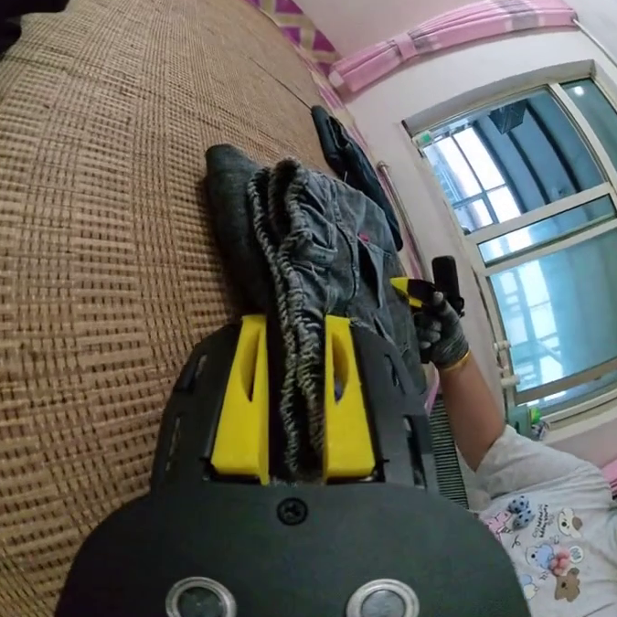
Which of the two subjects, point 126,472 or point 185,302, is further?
point 185,302

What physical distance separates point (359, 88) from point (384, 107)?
23.7 cm

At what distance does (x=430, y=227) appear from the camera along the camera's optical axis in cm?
130.0

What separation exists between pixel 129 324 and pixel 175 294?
34mm

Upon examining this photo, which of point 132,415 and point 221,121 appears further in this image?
point 221,121

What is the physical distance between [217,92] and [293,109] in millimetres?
266

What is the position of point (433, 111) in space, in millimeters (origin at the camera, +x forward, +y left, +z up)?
(1192, -764, 1191)

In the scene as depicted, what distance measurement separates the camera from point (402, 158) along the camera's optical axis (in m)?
1.318

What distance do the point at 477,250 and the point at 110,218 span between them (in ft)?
5.144

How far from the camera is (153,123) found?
0.492 ft

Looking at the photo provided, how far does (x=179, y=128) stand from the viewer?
173mm

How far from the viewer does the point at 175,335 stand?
0.430 feet

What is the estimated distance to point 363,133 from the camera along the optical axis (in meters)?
1.403

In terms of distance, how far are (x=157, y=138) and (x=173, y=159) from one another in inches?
0.89

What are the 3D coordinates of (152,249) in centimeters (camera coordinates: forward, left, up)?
(13.2, 9.1, 3.5)

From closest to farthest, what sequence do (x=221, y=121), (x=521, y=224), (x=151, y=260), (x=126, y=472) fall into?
(x=126, y=472)
(x=151, y=260)
(x=221, y=121)
(x=521, y=224)

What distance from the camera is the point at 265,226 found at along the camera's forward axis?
14.9 cm

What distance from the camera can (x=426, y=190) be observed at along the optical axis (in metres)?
1.284

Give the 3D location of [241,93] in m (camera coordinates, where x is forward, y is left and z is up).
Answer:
(0.286, 0.093, 0.307)

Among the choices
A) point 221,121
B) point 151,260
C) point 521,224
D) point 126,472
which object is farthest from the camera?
point 521,224

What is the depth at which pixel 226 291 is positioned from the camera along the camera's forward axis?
0.172 meters

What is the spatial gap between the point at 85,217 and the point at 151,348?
0.080 metres
